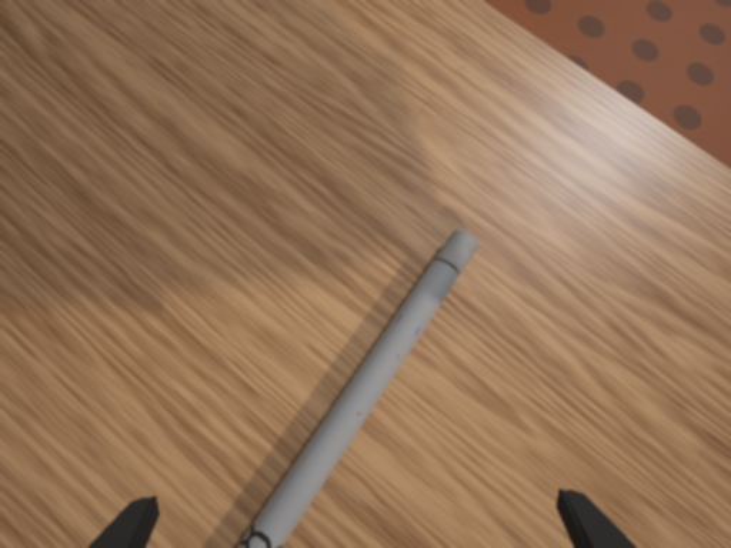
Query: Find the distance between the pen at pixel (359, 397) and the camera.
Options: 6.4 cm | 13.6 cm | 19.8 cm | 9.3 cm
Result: 13.6 cm
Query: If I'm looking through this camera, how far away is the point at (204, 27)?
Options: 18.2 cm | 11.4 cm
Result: 18.2 cm
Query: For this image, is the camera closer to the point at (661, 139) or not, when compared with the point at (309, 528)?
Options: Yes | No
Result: No
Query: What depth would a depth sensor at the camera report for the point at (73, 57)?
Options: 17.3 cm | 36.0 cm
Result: 17.3 cm
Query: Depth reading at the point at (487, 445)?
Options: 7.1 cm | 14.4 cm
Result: 14.4 cm
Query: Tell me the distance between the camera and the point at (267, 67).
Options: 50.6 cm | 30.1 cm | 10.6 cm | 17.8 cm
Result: 17.8 cm
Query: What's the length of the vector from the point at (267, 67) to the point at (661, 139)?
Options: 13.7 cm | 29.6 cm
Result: 13.7 cm
